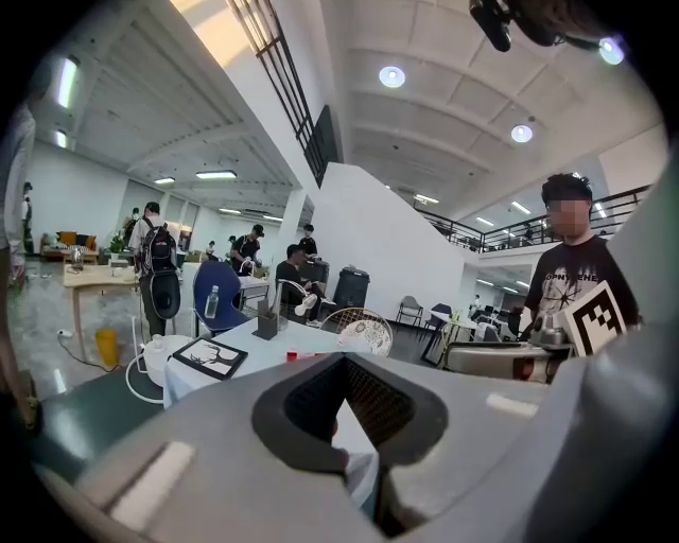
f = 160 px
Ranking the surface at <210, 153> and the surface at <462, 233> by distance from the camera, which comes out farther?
surface at <462, 233>

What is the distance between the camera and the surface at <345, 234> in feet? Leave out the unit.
11.1

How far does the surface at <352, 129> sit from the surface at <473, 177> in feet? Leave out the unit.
14.1

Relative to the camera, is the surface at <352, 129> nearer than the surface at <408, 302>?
No

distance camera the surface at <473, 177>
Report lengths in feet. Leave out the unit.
13.2

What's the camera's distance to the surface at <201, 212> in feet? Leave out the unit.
14.6

